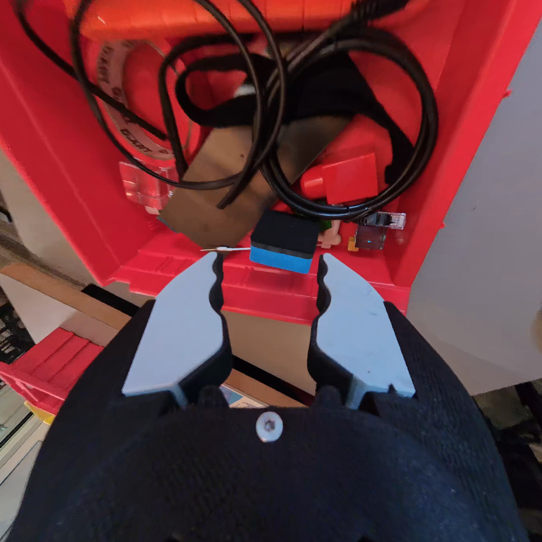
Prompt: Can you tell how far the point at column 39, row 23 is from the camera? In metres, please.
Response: Around 0.153 metres.

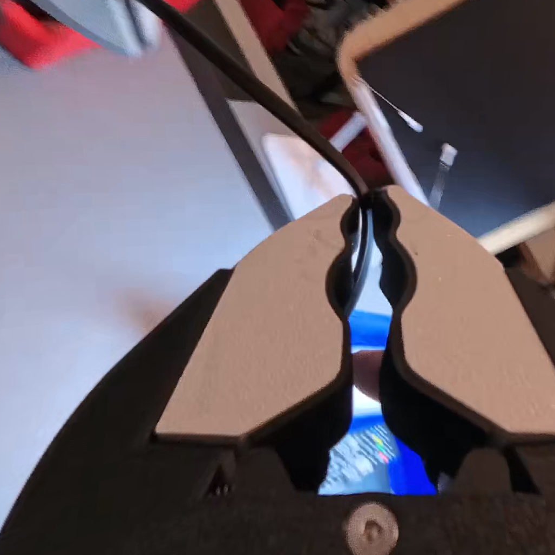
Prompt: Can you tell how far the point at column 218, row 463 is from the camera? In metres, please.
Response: Around 0.067 metres.

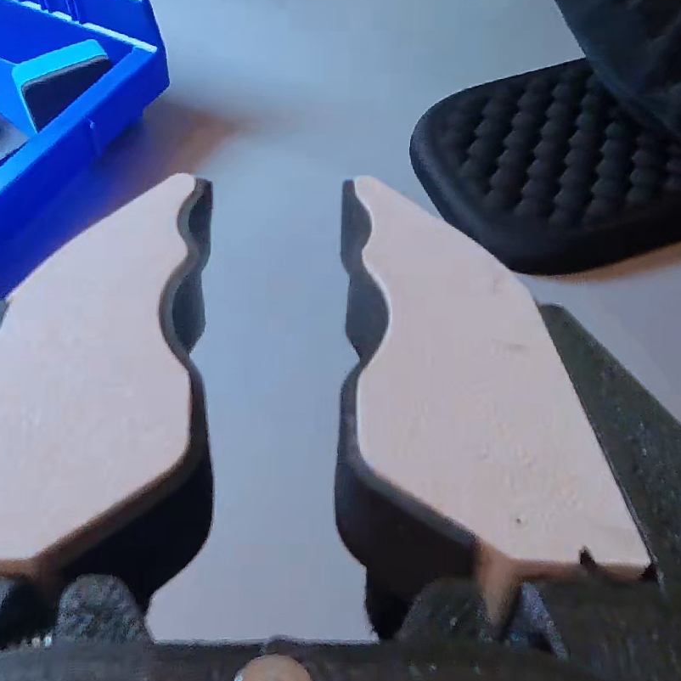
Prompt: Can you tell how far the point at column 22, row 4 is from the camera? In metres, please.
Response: Around 0.355 metres.

